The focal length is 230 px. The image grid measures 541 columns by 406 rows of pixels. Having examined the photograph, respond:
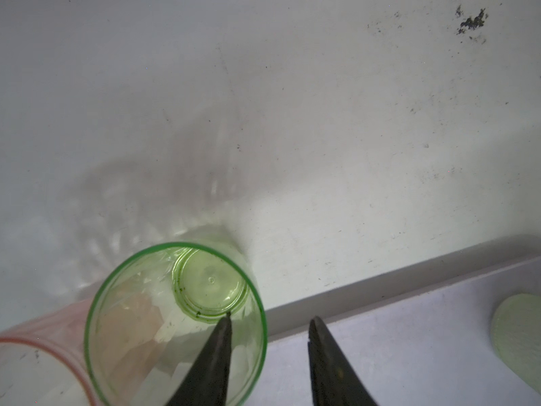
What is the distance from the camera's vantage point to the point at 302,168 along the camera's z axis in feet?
0.57

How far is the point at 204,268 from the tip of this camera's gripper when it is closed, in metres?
0.09

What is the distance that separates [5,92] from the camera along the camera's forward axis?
0.527ft

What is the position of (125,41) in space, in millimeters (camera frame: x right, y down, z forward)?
(-107, -112, 165)

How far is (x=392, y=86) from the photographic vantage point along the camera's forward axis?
0.18 meters

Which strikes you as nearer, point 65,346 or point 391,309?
point 65,346

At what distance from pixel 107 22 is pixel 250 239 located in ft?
0.60

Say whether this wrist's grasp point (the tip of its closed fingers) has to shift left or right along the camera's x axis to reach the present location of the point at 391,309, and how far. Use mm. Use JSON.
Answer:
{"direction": "right", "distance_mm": 92}

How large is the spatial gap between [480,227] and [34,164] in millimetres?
337

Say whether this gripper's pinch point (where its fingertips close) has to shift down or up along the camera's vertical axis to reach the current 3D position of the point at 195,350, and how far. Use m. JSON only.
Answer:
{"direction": "down", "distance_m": 0.052}

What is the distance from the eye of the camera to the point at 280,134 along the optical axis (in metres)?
0.17

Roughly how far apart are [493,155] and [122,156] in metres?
0.28

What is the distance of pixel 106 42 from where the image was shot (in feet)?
0.54

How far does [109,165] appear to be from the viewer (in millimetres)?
166

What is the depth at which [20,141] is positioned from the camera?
0.530ft

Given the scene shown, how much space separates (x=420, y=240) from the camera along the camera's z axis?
0.580ft

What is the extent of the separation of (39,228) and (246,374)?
0.18m

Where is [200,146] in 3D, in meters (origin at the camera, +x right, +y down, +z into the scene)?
(-0.053, -0.039, 0.169)

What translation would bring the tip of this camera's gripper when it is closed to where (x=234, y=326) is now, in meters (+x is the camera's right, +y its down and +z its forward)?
(-0.022, 0.025, 0.052)

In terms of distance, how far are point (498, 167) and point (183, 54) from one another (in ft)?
0.84

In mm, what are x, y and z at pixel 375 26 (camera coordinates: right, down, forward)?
(82, -129, 176)

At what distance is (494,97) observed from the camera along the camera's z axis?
181mm

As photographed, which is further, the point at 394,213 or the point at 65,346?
the point at 394,213

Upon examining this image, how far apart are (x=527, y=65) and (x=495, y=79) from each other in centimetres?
3.0

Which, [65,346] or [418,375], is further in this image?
[418,375]
